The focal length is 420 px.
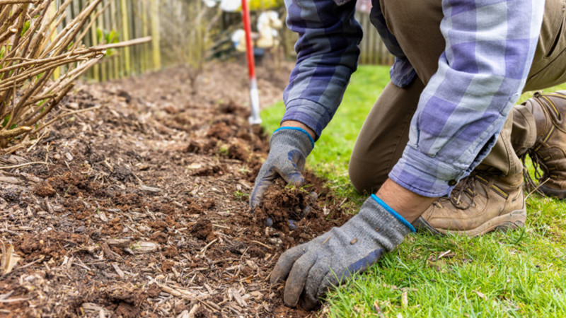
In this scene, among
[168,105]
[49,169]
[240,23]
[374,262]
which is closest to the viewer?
[374,262]

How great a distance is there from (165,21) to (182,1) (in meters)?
0.52

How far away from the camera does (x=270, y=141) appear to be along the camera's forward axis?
2227 millimetres

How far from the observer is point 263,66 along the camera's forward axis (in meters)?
9.68

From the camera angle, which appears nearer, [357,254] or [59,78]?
[357,254]

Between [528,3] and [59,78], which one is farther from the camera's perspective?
[59,78]

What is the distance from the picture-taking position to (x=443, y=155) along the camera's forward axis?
1.46 metres

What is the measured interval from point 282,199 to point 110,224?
757 mm

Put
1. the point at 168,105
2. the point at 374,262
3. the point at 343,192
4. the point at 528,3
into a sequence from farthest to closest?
the point at 168,105
the point at 343,192
the point at 374,262
the point at 528,3

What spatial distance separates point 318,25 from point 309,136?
0.62m

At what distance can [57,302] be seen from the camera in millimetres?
1332

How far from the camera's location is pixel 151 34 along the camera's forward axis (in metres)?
6.85

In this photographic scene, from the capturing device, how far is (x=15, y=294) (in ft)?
4.31

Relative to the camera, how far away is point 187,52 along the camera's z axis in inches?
267

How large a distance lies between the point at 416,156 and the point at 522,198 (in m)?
1.15

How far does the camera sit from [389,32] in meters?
2.17

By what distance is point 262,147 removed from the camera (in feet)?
12.2

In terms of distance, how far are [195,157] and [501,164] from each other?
1930 mm

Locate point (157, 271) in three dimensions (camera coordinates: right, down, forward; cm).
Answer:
(-49, 44, 165)

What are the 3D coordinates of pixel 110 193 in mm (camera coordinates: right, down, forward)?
(-838, 166, 2023)

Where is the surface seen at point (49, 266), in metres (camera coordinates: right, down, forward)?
(-0.82, 0.38, 1.46)

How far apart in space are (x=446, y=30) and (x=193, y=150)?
82.5 inches

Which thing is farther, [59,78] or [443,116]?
[59,78]
